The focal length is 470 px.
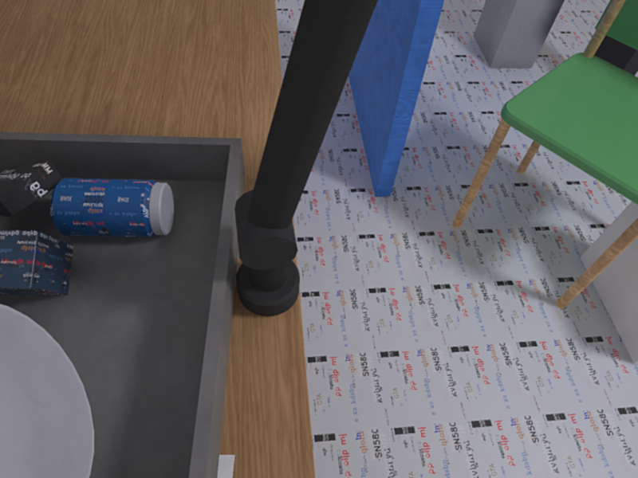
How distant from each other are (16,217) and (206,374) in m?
0.385

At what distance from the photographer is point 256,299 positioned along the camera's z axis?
0.542 m

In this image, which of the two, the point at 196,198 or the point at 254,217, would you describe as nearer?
the point at 254,217

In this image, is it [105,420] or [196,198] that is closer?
[105,420]

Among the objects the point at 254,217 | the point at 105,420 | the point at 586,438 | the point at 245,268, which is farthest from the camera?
the point at 586,438

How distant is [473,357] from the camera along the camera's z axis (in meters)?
1.245

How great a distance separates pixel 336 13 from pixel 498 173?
1.510 meters

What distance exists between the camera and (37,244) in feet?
1.628

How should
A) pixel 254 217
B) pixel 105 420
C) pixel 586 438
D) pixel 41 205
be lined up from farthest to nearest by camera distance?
1. pixel 586 438
2. pixel 41 205
3. pixel 105 420
4. pixel 254 217

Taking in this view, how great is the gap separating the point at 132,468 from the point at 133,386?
83mm

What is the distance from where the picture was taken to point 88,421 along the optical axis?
351 millimetres

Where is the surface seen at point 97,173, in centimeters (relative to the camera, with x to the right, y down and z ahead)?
(-31.7, -9.4, 66.9)

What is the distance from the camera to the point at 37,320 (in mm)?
545

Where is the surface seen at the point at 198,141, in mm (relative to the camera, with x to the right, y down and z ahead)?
(-163, -132, 633)

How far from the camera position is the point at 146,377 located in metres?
0.513

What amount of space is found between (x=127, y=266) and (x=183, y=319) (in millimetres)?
109

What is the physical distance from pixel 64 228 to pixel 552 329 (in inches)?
48.88

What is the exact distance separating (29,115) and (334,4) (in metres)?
0.671

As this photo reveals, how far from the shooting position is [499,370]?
1227 mm

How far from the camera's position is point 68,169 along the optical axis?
662 mm

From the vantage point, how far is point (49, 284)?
0.520 m

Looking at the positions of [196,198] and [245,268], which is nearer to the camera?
[245,268]

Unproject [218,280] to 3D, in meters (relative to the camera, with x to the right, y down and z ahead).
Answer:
(-0.109, 0.045, 0.508)
